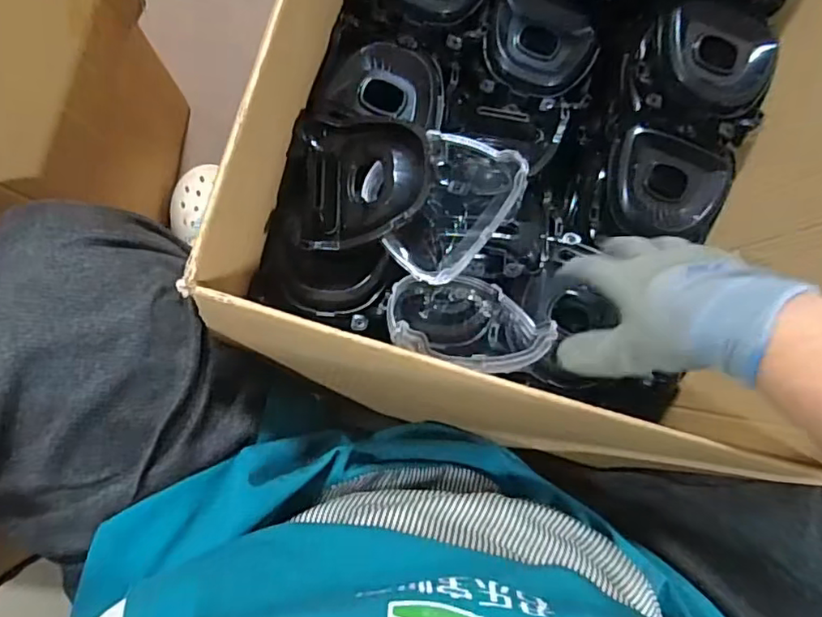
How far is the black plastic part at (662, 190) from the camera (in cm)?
60.9
